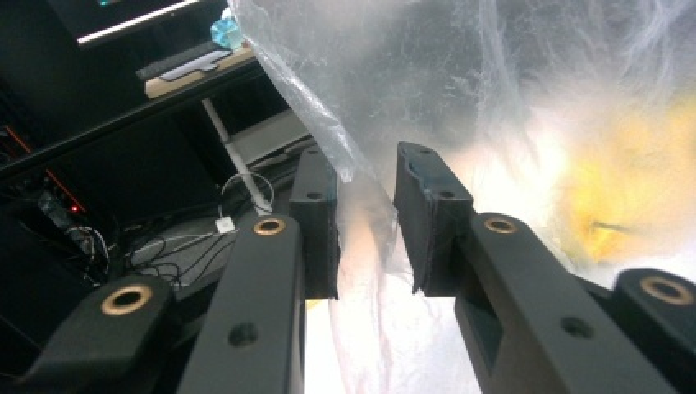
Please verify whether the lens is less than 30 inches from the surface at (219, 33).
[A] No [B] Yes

A

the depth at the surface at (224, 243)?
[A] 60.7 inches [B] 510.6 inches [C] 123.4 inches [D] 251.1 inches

A

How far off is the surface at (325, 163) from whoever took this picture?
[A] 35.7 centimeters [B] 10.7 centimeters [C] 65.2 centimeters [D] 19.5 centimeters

B

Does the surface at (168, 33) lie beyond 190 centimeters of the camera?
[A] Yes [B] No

B

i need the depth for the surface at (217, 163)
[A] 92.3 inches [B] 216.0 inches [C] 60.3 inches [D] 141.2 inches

C

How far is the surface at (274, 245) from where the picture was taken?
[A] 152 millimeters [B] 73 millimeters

B

